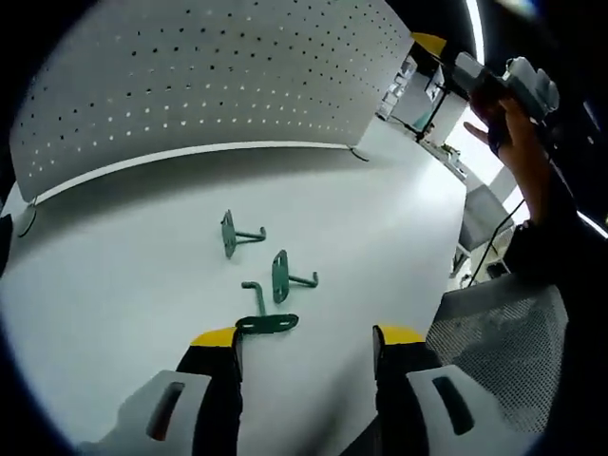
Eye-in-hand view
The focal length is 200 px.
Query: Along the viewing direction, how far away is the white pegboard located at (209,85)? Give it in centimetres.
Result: 17.9
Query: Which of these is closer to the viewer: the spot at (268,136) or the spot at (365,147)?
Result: spot at (268,136)
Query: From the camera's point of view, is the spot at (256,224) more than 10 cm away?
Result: Yep
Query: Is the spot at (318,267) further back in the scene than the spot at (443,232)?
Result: Nope
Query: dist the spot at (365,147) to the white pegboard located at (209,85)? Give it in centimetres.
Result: 49.3
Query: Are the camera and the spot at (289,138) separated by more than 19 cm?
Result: Yep
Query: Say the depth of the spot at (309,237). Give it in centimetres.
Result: 21.7
